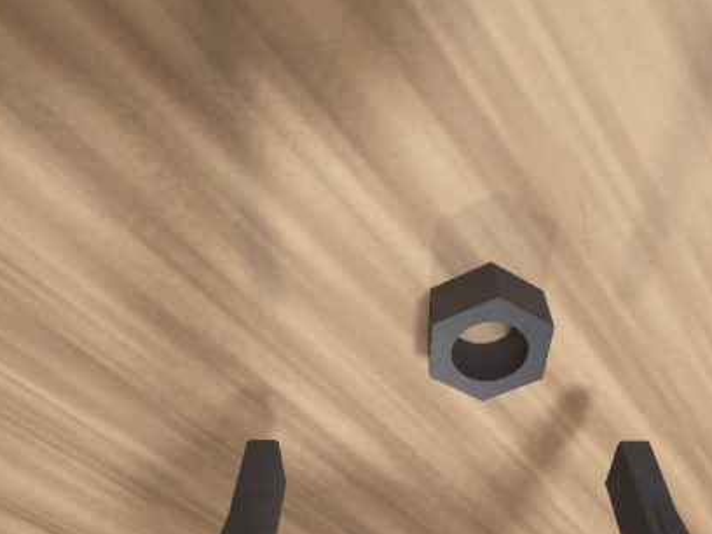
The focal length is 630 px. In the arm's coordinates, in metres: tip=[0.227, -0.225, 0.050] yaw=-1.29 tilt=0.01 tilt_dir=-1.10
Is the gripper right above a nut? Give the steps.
Nut: pixel (494, 358)
Going straight down, the gripper lands at: (441, 380)
Gap right in the picture ≈ 0.012 m
Gap up in the picture ≈ 0.012 m
Picture right, in the arm's axes = (cos(yaw), sin(yaw)) = (cos(-1.29), sin(-1.29)) = (0.277, -0.961)
Picture up, in the arm's axes = (-sin(yaw), cos(yaw)) = (0.961, 0.277)
Move = gap right * picture right + gap up * picture up = 0.012 * (0.277, -0.961) + 0.012 * (0.961, 0.277) = (0.015, -0.008) m
New position = tip + move = (0.227, -0.225) + (0.015, -0.008) = (0.242, -0.233) m
Distance to move = sqrt(0.015^2 + (-0.008)^2) = 0.017 m
Lined up (within 0.02 m)? 0.017 < 0.02, so yes
